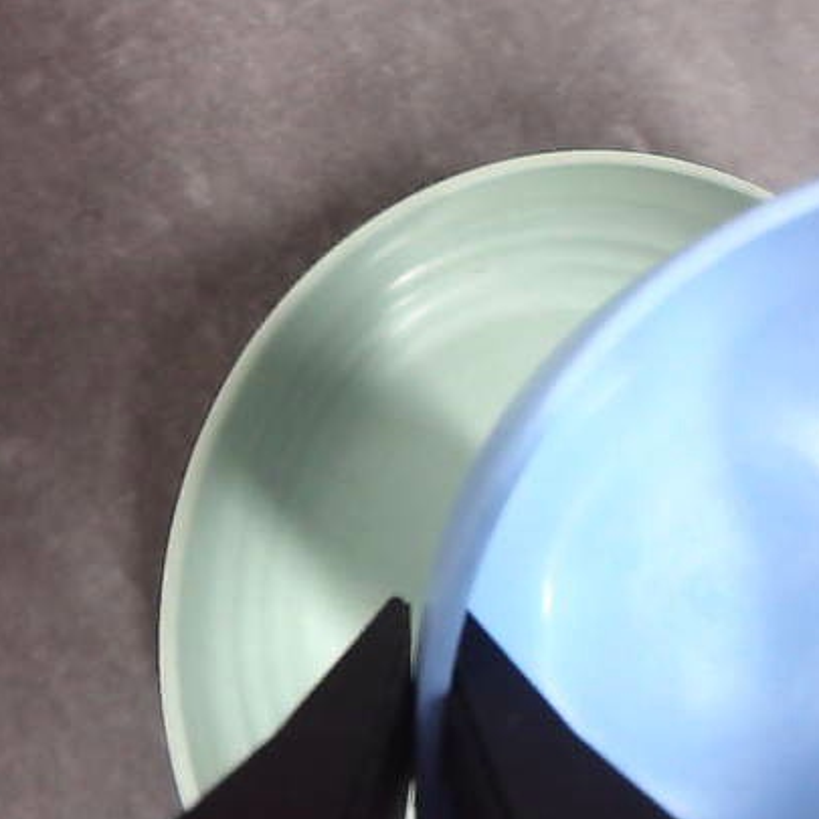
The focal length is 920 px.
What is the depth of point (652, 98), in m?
0.24
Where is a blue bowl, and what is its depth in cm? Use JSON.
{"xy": [755, 532], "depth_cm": 15.8}
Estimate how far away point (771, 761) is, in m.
0.16
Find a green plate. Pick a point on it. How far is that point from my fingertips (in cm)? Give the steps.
Where the fingertips would meet: at (432, 624), depth ~ 12.3 cm
Green plate: at (354, 413), depth ~ 20.4 cm
Forward = object depth - fingertip depth = 20.4 - 12.3 = 8.1 cm
Right of the fingertips ~ -1.7 cm
Down from the fingertips ~ -2.7 cm
Distance = sqrt(forward**2 + right**2 + down**2) = sqrt(8.1**2 + (-1.7)**2 + (-2.7)**2) = 8.7 cm
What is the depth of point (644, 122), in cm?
23.7
